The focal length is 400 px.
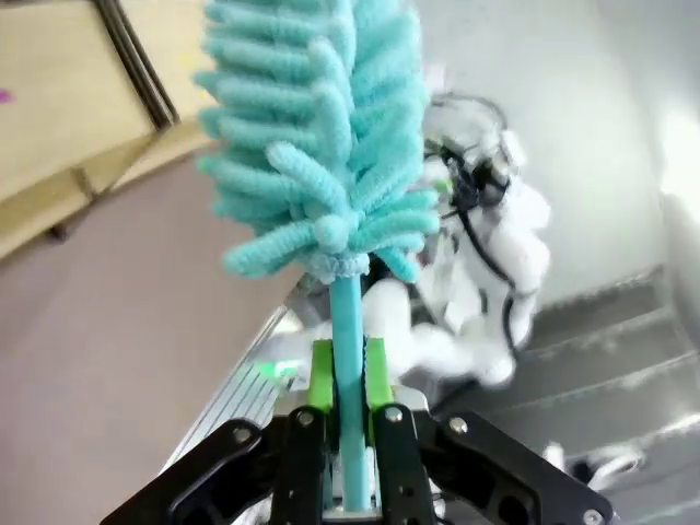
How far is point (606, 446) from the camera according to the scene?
2335mm

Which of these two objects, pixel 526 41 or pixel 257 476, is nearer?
pixel 257 476

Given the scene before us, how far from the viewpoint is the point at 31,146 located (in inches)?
9.15

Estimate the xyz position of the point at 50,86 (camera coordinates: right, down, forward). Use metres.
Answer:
(-0.267, -0.161, 0.251)

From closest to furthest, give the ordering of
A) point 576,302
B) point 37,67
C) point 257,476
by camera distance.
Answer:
1. point 257,476
2. point 37,67
3. point 576,302

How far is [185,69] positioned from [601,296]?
4.229 meters

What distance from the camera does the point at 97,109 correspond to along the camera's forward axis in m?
0.296

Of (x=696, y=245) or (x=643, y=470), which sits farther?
(x=696, y=245)

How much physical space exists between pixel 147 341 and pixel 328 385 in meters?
0.622

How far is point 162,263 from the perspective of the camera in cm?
70.8

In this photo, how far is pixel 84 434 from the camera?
0.471 meters

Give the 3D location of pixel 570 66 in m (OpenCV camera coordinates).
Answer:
(1.758, -1.634, 2.580)

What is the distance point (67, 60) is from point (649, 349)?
393.4cm

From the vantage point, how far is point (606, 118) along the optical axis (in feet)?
8.864

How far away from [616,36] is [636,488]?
3.249 metres

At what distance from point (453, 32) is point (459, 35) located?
0.059 metres

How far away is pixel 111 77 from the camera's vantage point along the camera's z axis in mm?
312

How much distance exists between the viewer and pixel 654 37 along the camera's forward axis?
1608mm

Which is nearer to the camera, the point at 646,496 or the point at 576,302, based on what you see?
the point at 646,496

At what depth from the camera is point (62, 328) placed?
0.498m

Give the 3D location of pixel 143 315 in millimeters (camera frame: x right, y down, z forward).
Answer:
(-372, 84, 640)

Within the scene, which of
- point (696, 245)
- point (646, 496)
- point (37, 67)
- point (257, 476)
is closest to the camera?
point (257, 476)

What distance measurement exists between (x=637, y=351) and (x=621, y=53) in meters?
2.504
